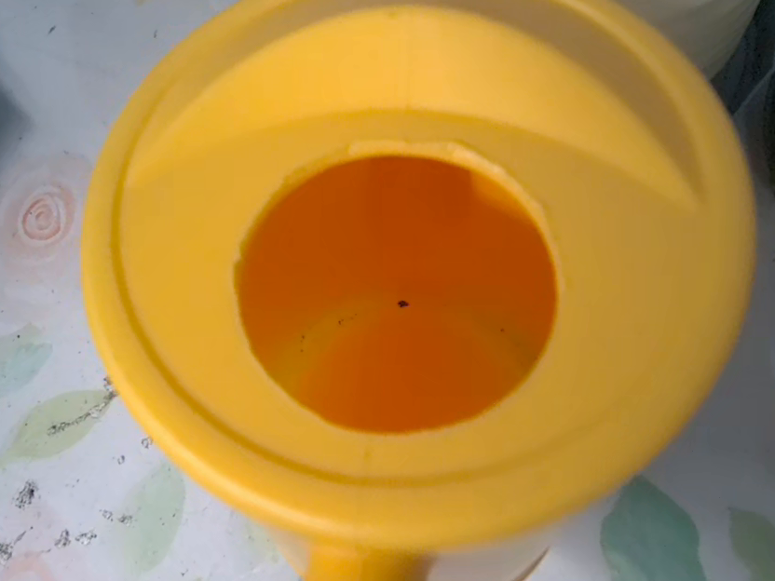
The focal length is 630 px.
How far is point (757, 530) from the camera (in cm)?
20.7
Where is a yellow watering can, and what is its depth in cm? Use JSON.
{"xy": [351, 116], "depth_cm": 9.2}
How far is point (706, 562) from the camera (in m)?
0.209
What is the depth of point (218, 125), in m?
0.091
